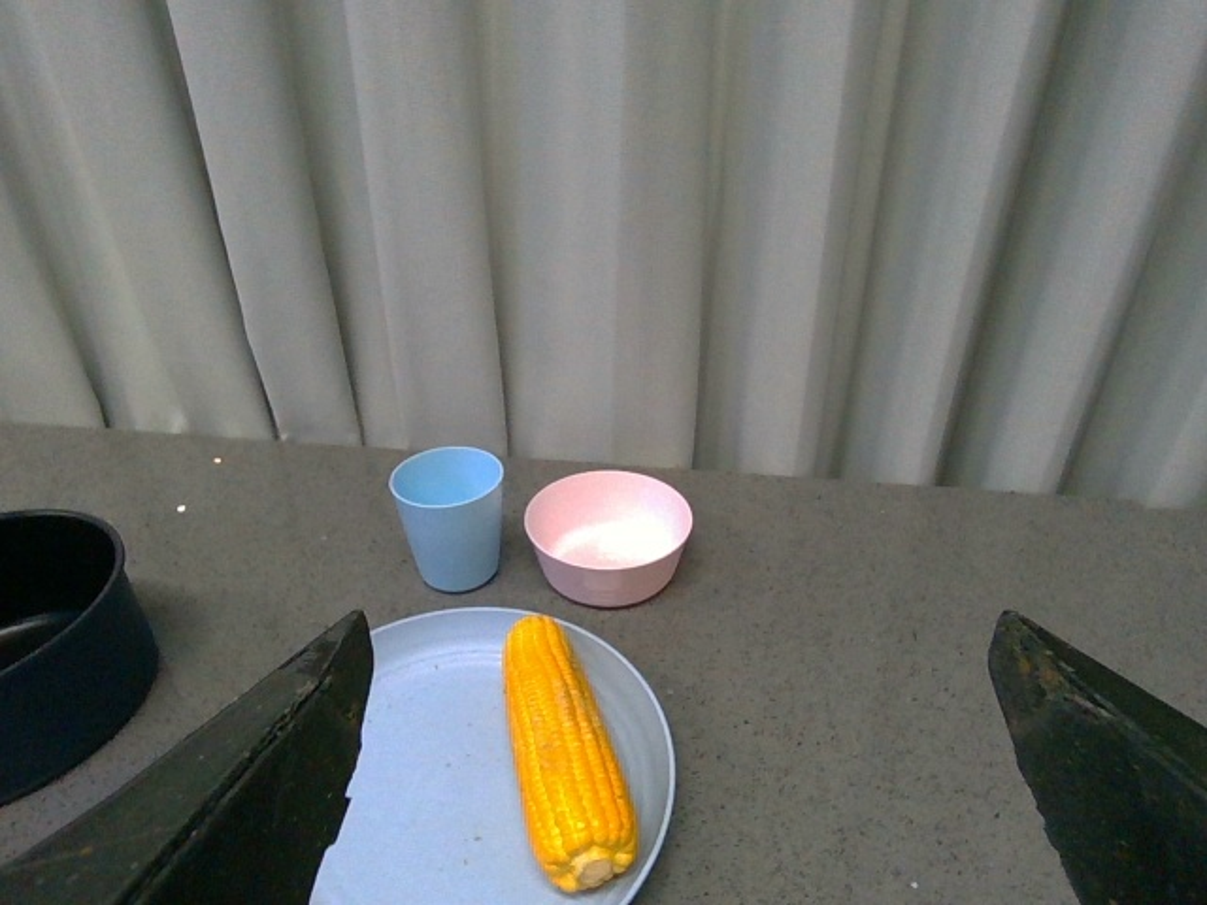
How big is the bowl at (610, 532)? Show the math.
Physical size ≈ 11.3 cm
Opposite edges: (530, 538), (687, 538)
Size in the image = 687 − 530 = 157 px
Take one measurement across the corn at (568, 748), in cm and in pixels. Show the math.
Physical size ≈ 4.8 cm
Opposite edges: (515, 766), (608, 735)
Size in the image = √((608 − 515)² + (766 − 735)²) = 98 px
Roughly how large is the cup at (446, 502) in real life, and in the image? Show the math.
Physical size ≈ 10.3 cm
Opposite edges: (446, 447), (446, 591)
Size in the image = 591 − 447 = 144 px
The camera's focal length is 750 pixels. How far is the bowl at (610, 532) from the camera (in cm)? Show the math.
Distance from the camera = focal length × physical size ÷ size in the image = 750 × 11.3 ÷ 157 = 54.0 cm
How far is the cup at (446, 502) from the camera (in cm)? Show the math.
Distance from the camera = focal length × physical size ÷ size in the image = 750 × 10.3 ÷ 144 = 53.6 cm
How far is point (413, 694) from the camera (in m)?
0.451
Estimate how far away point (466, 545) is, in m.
0.510
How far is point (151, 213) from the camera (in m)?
0.609
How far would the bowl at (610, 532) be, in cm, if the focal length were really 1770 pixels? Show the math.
Distance from the camera = focal length × physical size ÷ size in the image = 1770 × 11.3 ÷ 157 = 127.4 cm
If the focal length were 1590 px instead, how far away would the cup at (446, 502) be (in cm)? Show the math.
Distance from the camera = focal length × physical size ÷ size in the image = 1590 × 10.3 ÷ 144 = 113.7 cm
